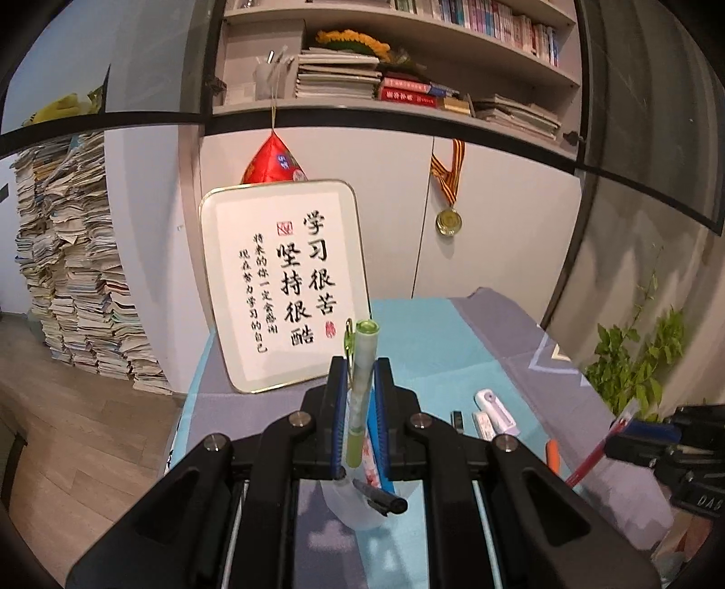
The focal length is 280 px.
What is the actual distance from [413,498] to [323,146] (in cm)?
59.8

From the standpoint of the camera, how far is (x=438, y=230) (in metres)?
0.646

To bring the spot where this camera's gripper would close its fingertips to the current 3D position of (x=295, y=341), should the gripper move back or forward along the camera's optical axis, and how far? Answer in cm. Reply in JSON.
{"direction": "forward", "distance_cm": 18.9}

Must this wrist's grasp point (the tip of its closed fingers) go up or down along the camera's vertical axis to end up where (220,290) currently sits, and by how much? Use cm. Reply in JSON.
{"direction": "up", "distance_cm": 4.1}

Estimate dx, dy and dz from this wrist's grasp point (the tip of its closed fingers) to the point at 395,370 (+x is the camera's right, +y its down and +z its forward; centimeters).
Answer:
(4.2, 6.4, 22.8)

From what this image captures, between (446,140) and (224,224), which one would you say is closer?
(224,224)

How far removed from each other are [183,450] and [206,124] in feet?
2.024

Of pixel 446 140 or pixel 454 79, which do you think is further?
pixel 454 79

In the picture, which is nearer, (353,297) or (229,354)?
(229,354)

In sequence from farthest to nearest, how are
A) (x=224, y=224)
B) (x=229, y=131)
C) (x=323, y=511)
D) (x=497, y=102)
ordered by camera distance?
(x=497, y=102) > (x=229, y=131) > (x=224, y=224) > (x=323, y=511)

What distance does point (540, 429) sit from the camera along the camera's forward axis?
10.55 inches

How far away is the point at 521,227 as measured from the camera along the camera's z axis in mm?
666

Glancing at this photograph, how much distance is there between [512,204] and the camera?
2.061 feet

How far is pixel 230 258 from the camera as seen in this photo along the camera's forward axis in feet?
0.919

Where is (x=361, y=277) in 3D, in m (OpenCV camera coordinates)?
(-0.004, -0.023, 0.350)

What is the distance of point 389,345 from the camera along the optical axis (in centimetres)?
40.0

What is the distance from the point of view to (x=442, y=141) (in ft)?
1.761

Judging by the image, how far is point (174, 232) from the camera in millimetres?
492

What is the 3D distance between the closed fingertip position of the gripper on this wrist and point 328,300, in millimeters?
209

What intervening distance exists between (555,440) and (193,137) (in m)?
0.818

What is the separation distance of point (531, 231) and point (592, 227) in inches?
10.99

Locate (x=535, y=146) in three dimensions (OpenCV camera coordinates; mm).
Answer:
(469, -409, 574)

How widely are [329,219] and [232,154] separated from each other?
1.156 feet

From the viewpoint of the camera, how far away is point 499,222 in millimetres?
651

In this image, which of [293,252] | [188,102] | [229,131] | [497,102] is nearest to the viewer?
[293,252]

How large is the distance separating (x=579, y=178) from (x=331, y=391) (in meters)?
0.929

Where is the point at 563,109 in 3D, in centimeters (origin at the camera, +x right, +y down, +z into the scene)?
(64.6, -60.4, 56.9)
